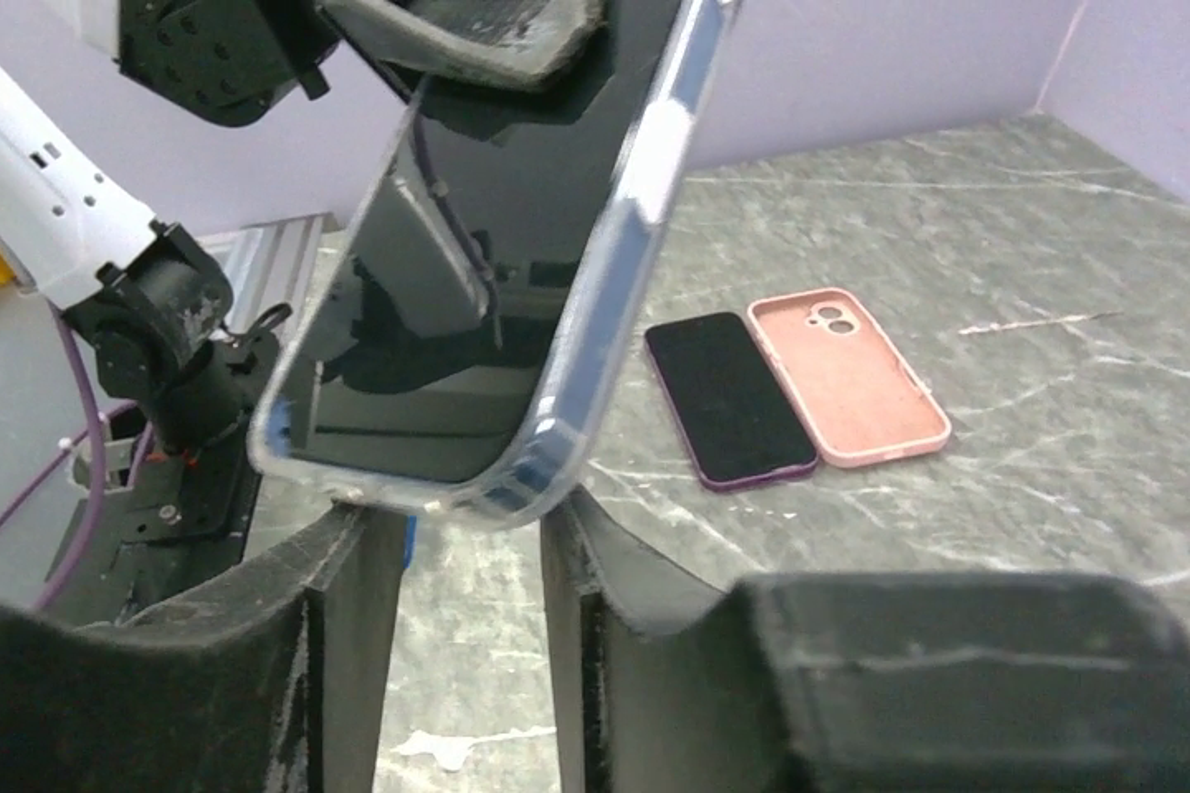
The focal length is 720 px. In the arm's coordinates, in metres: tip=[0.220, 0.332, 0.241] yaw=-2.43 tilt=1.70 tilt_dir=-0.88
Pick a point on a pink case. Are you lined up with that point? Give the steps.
Pink case: at (847, 372)
Spot straight below the gripper: (474, 483)
Gap right in the image ≈ 0.199 m
Gap up in the image ≈ 0.256 m
Image right, in the arm's axes = (cos(yaw), sin(yaw)) = (cos(-2.43), sin(-2.43)) = (-0.757, -0.653)
Image up, in the arm's axes = (-sin(yaw), cos(yaw)) = (0.653, -0.757)
Move = gap right · image right + gap up · image up = 0.199 · (-0.757, -0.653) + 0.256 · (0.653, -0.757) = (0.017, -0.324) m
Target = tip + move = (0.220, 0.332) + (0.017, -0.324) = (0.237, 0.008) m
Distance to move = √(0.017² + (-0.324)²) = 0.324 m
Lined up (within 0.02 m)? 0.324 ≥ 0.02, so no
